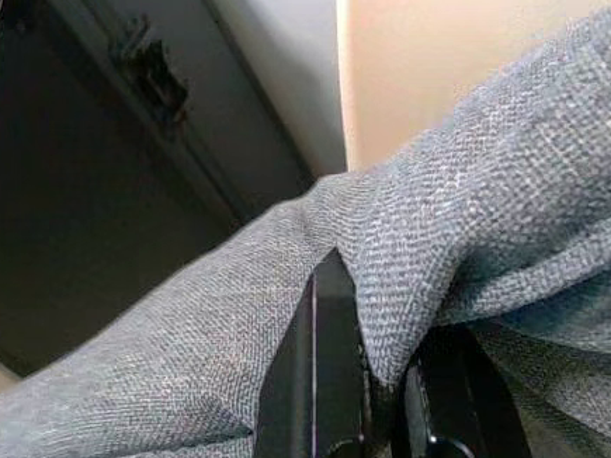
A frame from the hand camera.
Query: Camera-to-spot at 388,315 range?
1. 74 mm 2. 43 mm 3. 125 mm
Result: 1. 74 mm
Query: What's the camera depth reading for the spot at 268,339?
1. 525 mm 2. 181 mm 3. 308 mm 4. 106 mm
Result: 4. 106 mm
Query: depth of the spot at 544,427
1. 39 mm 2. 98 mm 3. 24 mm 4. 62 mm
Result: 2. 98 mm
Query: If I'm looking through this camera, how far away is the spot at 569,360?
1. 131 mm 2. 204 mm 3. 85 mm
Result: 3. 85 mm
Query: What is the Euclidean distance between the spot at 565,38 and the spot at 569,360?
1. 26 mm 2. 85 mm 3. 47 mm
Result: 3. 47 mm
